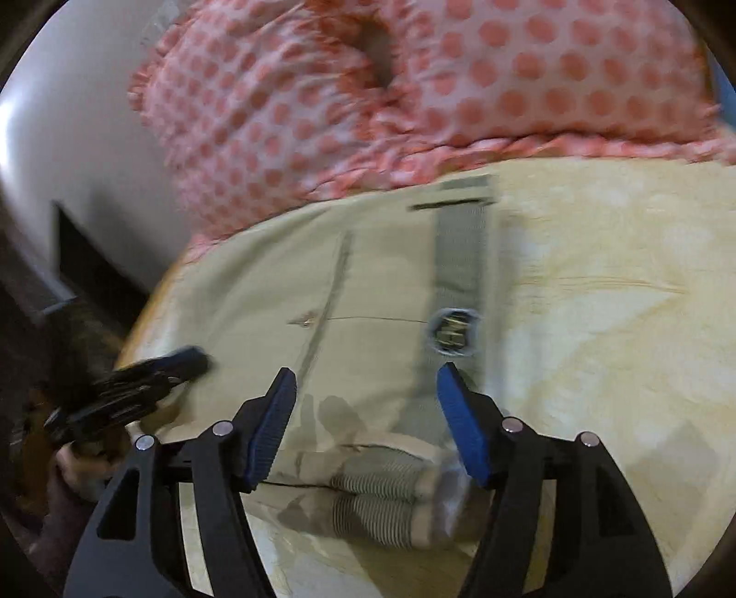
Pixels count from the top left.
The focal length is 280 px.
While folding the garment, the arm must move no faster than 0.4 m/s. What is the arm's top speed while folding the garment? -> The arm's top speed is 0.4 m/s.
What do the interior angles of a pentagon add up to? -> 540 degrees
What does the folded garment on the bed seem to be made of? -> It seems to be made of soft woven fabric.
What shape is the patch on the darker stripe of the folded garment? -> Round
Does the round label at <453, 331> sit beyond the 3 inches mark from the camera? -> yes
does the camera sit more than 10 inches from the pants at <368, 295> -> no
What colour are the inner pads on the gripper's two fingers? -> Blue
Which is closest to the camera between the surface at <533, 271> and the surface at <399, 142>? Tell me briefly. -> The surface at <533, 271> is closer to the camera.
Which object lies further away from the lens, the grey-green waistband at <462, 258> or the surface at <219, 233>? Tell me briefly. -> That's the surface at <219, 233>.
